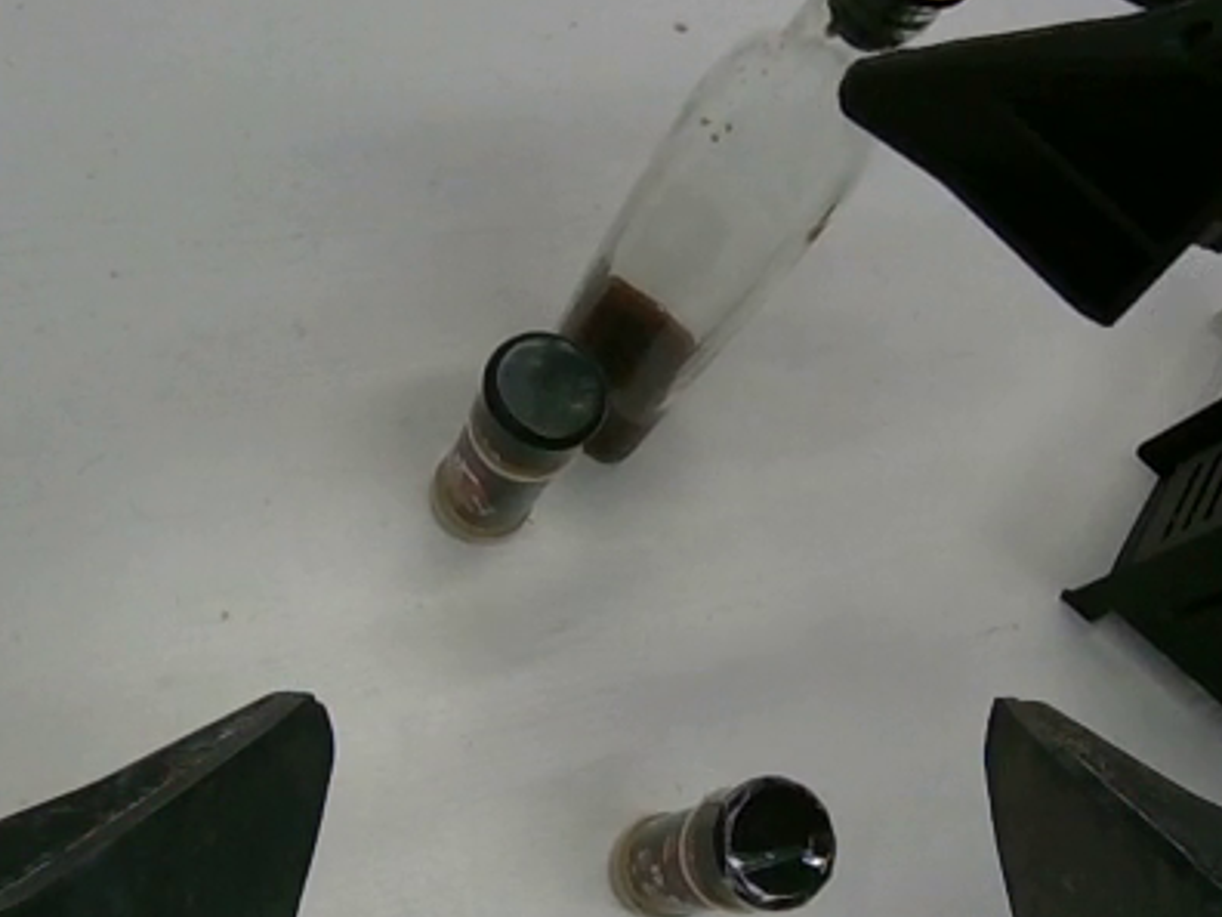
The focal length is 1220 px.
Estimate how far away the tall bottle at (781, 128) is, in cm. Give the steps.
Actual size ≈ 5.0 cm
Edges: (706, 78), (857, 179)
Apparent size = √((857 − 706)² + (179 − 78)²) = 182 px
Depth = focal length × actual size ÷ apparent size = 1220 × 5.0 ÷ 182 = 33.5 cm
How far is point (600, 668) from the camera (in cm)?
47.7
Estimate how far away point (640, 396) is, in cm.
45.7
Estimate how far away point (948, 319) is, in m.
0.597
